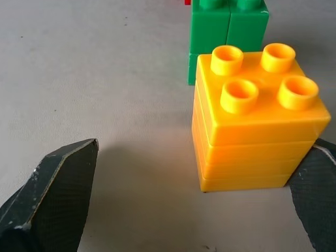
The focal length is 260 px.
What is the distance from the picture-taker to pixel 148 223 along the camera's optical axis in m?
0.088

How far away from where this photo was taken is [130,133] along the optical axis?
0.114 m

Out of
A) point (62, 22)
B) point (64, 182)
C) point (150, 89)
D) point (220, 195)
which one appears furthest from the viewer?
point (62, 22)

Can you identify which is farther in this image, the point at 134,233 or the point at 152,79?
the point at 152,79

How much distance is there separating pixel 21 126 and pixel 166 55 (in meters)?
0.085

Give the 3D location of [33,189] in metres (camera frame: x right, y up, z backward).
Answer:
(-0.033, -0.015, -0.061)

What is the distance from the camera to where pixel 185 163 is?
10.4 cm

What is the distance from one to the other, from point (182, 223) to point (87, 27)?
0.142m

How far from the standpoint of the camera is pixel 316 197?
7.5 centimetres

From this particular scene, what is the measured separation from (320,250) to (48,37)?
177 millimetres

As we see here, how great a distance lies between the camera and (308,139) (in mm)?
75

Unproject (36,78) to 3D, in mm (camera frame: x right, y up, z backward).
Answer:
(-72, 26, -139)

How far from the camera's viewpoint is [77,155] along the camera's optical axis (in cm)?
7.8

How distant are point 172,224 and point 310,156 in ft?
0.164

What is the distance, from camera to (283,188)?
0.320ft

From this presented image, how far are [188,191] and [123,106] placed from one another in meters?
0.053

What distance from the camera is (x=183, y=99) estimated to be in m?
0.127

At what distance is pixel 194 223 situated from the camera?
0.293ft

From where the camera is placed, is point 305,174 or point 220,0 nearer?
point 305,174

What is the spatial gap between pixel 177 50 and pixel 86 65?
5.4 centimetres

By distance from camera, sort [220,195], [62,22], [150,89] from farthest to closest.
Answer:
[62,22] → [150,89] → [220,195]

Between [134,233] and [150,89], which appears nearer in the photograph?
[134,233]

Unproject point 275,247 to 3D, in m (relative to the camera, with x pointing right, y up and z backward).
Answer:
(0.036, -0.041, -0.084)
